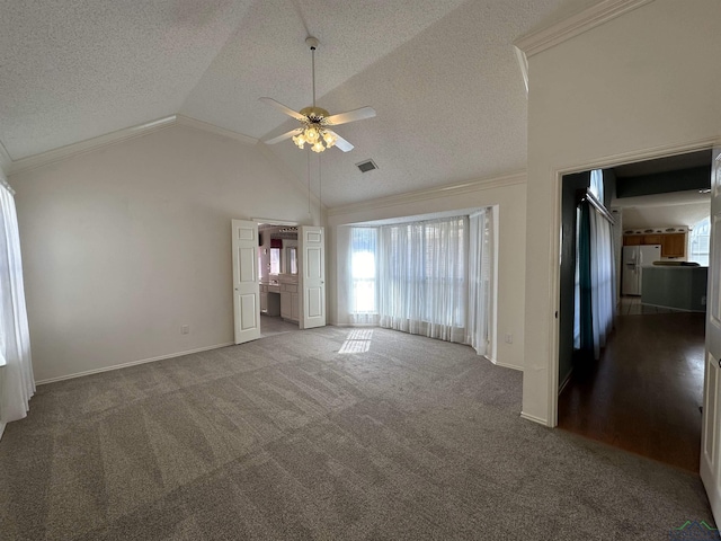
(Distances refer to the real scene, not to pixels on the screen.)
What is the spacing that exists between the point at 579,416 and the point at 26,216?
6032mm

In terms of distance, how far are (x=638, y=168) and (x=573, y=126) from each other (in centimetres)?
429

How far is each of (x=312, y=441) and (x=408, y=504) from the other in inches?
34.8

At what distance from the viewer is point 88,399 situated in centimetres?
311

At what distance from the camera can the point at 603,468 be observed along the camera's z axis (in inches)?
78.7

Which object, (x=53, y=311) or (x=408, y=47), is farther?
(x=53, y=311)

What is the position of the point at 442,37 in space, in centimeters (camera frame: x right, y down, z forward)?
(70, -199, 258)

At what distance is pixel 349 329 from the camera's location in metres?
5.99

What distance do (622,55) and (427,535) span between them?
3183mm

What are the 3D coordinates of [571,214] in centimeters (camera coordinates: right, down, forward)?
(234, -62, 334)

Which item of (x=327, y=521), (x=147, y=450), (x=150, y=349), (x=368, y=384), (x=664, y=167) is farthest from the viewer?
(x=664, y=167)

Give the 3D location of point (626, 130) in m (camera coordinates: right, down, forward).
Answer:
(1.82, -0.96, 2.06)

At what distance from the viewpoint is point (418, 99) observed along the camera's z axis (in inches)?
128

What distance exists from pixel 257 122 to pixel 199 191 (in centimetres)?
137

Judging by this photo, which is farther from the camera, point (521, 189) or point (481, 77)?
point (521, 189)

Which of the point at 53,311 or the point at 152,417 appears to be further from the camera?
the point at 53,311

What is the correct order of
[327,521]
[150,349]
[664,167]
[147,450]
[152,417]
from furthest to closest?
1. [664,167]
2. [150,349]
3. [152,417]
4. [147,450]
5. [327,521]

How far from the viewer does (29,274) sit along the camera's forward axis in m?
3.41

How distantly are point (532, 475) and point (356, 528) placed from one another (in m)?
1.19

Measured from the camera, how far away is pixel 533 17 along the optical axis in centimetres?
223

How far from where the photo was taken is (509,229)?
3896 millimetres

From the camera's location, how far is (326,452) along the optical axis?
2.19 meters

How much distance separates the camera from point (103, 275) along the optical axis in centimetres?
388
